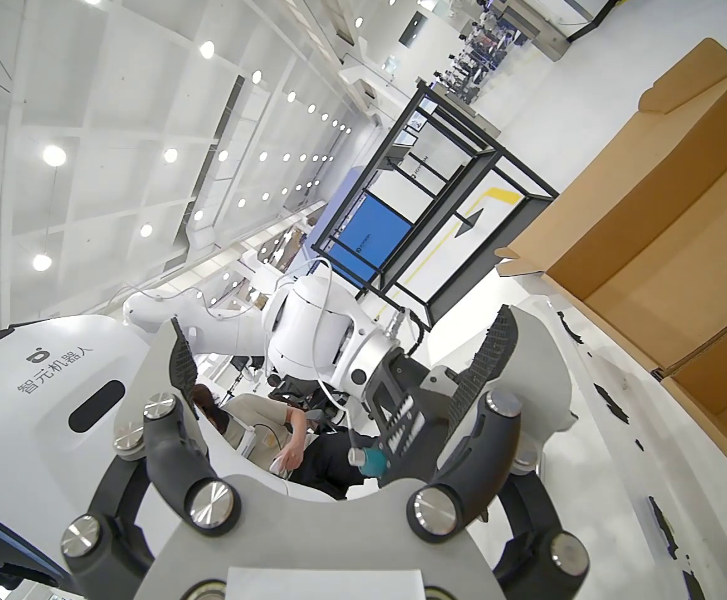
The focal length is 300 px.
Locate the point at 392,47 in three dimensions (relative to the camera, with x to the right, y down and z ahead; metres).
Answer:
(0.449, -4.129, 4.948)

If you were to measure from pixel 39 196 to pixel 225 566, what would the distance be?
417.5 cm

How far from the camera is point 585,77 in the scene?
2675 mm

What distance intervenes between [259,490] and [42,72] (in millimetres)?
3837

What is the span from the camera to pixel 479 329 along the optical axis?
0.594 m

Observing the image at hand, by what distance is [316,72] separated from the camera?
5.188 m

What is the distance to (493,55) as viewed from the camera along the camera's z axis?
14.082 ft

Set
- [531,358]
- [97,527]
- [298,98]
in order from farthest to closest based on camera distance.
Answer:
1. [298,98]
2. [531,358]
3. [97,527]

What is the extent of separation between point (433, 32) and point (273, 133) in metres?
2.981

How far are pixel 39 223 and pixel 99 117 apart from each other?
1.243 metres

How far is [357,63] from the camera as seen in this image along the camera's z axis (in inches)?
205.10

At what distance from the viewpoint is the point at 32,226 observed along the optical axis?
105.24 inches

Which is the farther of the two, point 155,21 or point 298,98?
point 298,98

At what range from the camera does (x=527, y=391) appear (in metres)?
0.082

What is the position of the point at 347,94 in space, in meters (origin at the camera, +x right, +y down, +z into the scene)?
(-0.344, -3.852, 5.672)

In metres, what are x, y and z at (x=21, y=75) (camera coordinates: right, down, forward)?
(-2.688, -1.786, 1.971)

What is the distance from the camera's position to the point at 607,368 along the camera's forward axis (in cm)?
33.5

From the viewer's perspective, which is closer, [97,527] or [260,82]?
[97,527]

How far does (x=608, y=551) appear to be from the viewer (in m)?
0.238

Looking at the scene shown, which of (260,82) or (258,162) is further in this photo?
(258,162)

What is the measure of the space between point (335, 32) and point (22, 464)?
6608 millimetres

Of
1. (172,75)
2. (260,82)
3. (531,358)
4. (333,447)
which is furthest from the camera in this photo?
(260,82)

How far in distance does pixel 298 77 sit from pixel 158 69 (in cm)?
255.7
